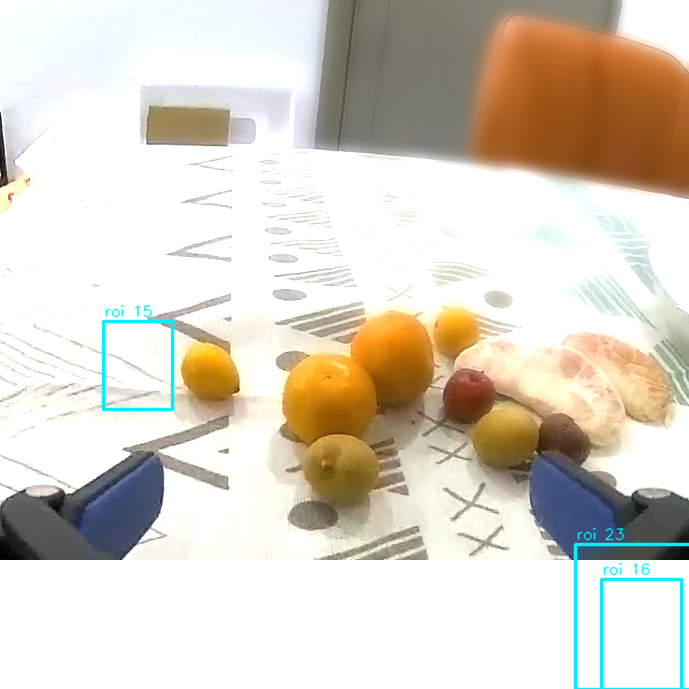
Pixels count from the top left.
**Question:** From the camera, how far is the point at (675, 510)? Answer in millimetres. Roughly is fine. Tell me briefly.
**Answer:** The depth of the point at (675, 510) is 83 mm.

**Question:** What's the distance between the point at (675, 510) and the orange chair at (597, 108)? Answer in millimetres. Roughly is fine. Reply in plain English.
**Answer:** Straight-line distance, the point at (675, 510) to the orange chair at (597, 108): 892 mm.

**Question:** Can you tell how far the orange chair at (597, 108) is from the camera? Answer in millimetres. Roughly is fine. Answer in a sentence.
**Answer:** The orange chair at (597, 108) has a depth from the camera of 849 mm.

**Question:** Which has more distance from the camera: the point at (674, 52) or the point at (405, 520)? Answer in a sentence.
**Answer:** As for the point at (405, 520) and the point at (674, 52), the farther away is the point at (674, 52).

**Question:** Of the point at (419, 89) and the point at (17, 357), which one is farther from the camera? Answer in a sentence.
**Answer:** Between the point at (17, 357) and the point at (419, 89), the greater distance from the camera belongs to the point at (419, 89).

